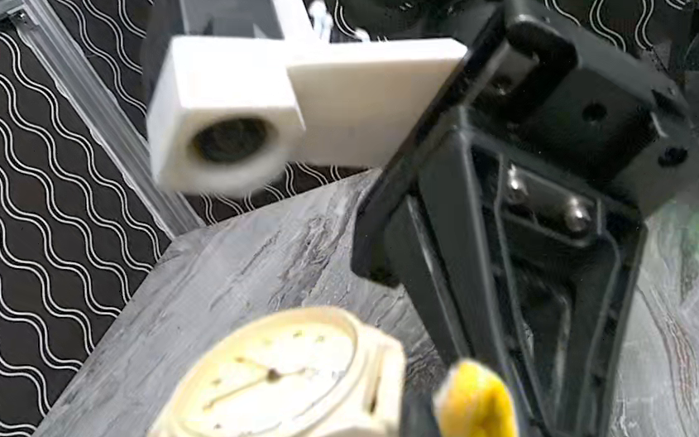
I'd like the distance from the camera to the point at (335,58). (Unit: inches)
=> 5.4
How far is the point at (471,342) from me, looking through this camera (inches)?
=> 5.2
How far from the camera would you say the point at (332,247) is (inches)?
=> 26.0
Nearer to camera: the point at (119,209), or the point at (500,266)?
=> point at (500,266)
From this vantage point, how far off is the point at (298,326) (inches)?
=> 3.9
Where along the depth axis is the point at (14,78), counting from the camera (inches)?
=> 30.8
